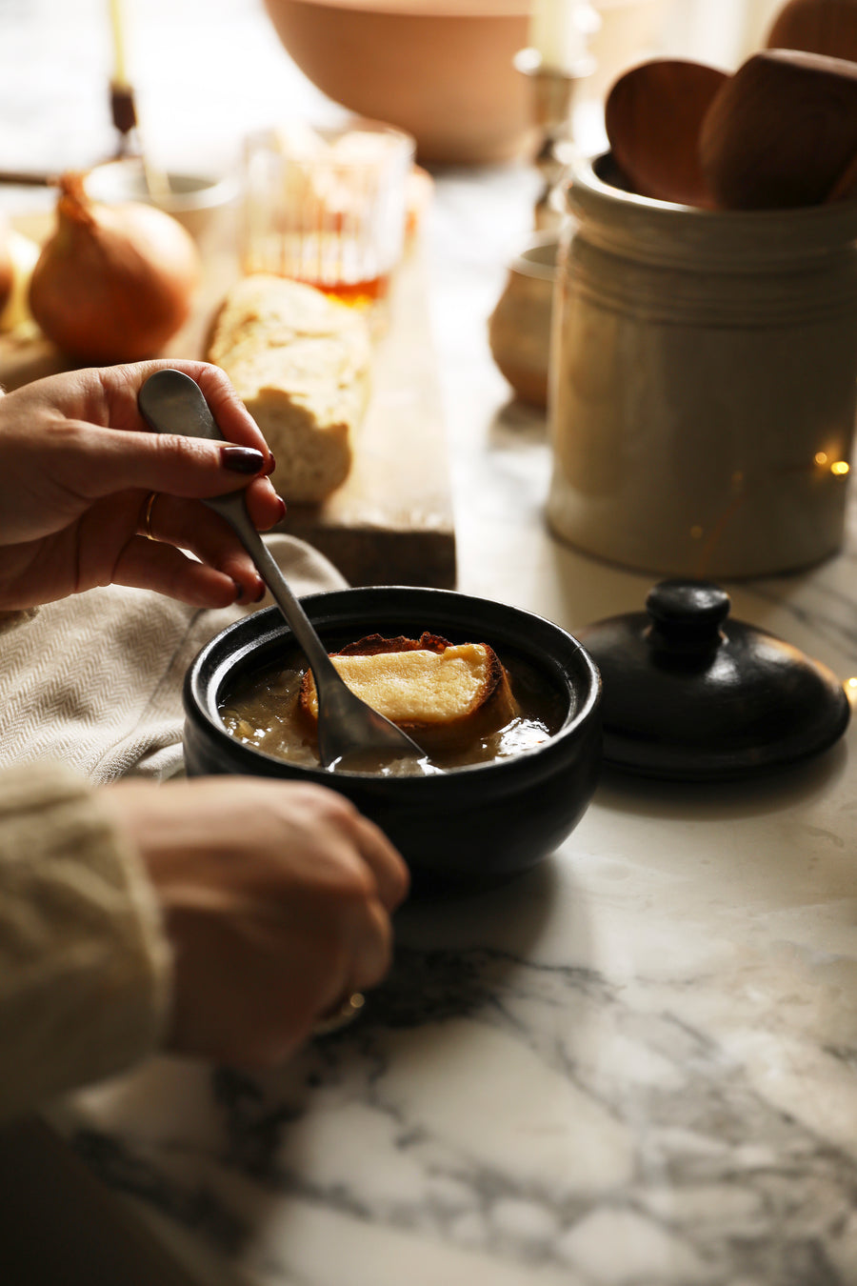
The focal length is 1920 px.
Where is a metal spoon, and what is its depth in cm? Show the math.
Position in the image: (335, 698)
Opposite edges: (158, 371), (382, 756)
Apparent span = √((382 - 158)² + (756 - 371)²) = 445 px
True span ≈ 14.4 cm
Distance from the camera = focal length × true span / apparent span = 1920 × 14.4 / 445 = 62.1 cm
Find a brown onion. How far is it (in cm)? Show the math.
Position in the image: (112, 278)
Opposite edges: (81, 175), (117, 360)
Apparent span = √((117 - 81)² + (360 - 175)²) = 188 px
True span ≈ 9.2 cm
Distance from the camera = focal length × true span / apparent span = 1920 × 9.2 / 188 = 94.0 cm
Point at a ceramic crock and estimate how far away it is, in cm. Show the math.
Position in the image: (446, 803)
Opposite edges: (195, 660), (592, 787)
Apparent span = √((592 - 195)² + (787 - 660)²) = 417 px
True span ≈ 12.9 cm
Distance from the camera = focal length × true span / apparent span = 1920 × 12.9 / 417 = 59.4 cm
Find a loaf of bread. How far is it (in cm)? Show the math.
Position in the image: (297, 375)
Opposite edges: (261, 272), (330, 492)
Apparent span = √((330 - 261)² + (492 - 272)²) = 231 px
True span ≈ 10.3 cm
Distance from the camera = focal length × true span / apparent span = 1920 × 10.3 / 231 = 85.6 cm
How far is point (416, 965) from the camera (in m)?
0.602
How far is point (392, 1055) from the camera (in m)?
0.574
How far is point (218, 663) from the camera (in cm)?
63.3
